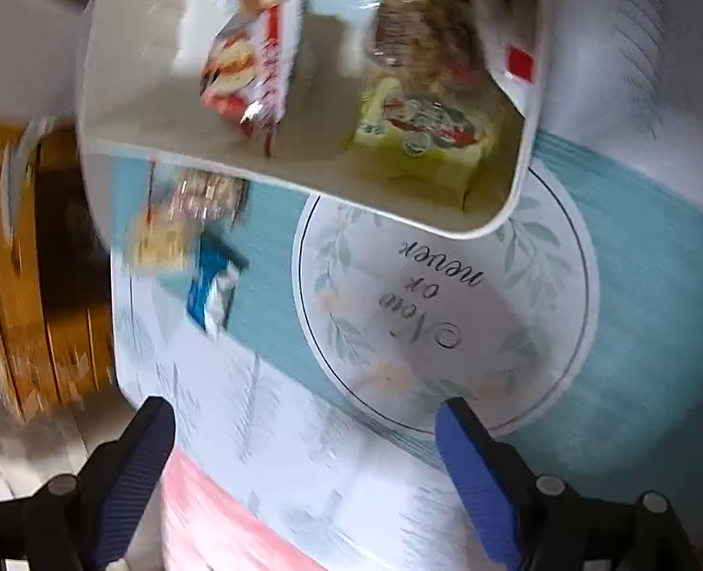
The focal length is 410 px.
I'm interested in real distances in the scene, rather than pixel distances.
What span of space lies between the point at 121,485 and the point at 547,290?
0.21 m

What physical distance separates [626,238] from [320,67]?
0.669 ft

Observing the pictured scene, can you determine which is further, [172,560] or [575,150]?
[172,560]

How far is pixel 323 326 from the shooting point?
29.4 centimetres

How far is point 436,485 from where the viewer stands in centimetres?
27.5

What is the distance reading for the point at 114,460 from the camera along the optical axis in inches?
2.91

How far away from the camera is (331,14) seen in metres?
0.18

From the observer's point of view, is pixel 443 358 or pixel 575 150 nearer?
pixel 575 150

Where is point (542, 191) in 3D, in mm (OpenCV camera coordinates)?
(103, -50, 197)

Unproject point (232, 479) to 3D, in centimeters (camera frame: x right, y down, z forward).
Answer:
(-13.3, 22.4, 41.8)

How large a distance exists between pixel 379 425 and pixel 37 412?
1317mm

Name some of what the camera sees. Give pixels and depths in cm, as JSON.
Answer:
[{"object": "bin", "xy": [131, 55], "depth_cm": 26.3}, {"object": "round printed mat", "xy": [450, 301], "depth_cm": 24.0}]

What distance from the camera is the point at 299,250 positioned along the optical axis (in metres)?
0.29

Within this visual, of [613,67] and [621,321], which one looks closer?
[613,67]

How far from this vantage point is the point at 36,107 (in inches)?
24.31

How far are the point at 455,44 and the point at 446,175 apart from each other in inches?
2.25

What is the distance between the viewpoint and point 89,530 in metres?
0.06

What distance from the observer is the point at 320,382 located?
310 millimetres
